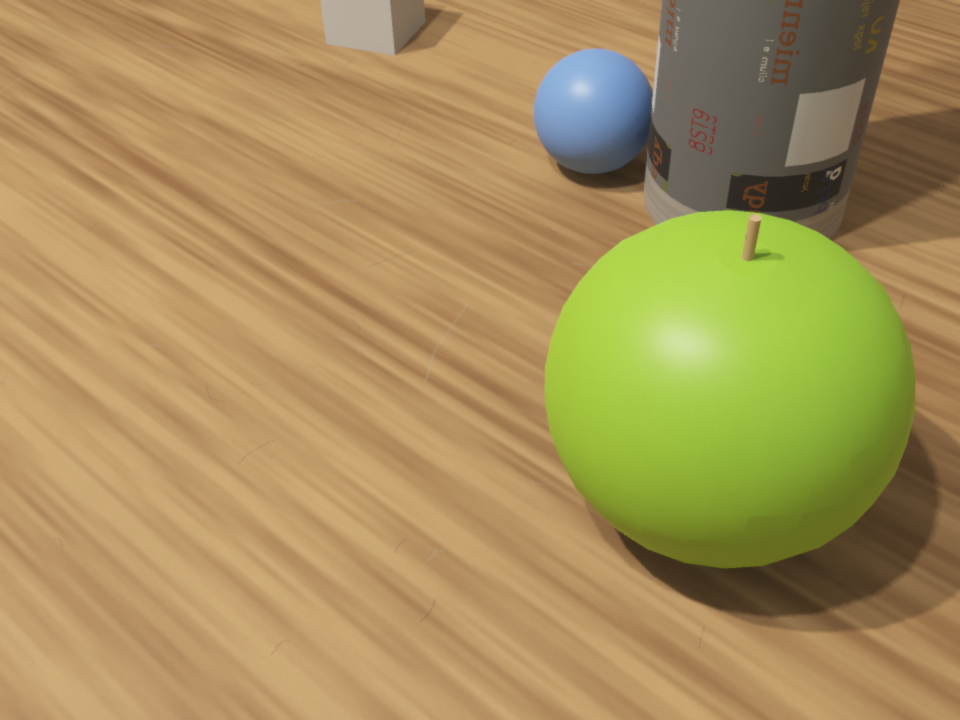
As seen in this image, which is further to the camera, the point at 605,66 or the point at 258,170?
the point at 258,170

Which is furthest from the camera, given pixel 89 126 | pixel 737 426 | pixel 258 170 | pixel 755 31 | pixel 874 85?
pixel 89 126

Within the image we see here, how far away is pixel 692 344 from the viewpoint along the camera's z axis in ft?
0.68

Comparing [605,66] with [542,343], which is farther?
[605,66]

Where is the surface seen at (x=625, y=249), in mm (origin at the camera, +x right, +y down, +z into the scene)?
(33, -25, 232)

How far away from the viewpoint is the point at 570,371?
0.739ft

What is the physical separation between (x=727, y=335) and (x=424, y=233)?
16.7 centimetres

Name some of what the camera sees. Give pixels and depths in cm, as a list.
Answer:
- ball (593, 111): 34.5 cm

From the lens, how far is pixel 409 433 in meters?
0.29

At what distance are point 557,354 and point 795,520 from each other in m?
0.06

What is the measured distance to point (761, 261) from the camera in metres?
0.21

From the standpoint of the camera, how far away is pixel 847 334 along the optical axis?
0.21m

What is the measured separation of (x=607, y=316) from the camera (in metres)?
0.22

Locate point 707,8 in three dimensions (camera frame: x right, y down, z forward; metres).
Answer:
(0.064, -0.098, 0.290)

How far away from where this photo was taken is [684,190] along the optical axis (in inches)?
13.07

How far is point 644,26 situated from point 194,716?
34.9cm

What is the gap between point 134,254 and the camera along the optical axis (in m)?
0.35

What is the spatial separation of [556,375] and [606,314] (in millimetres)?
20
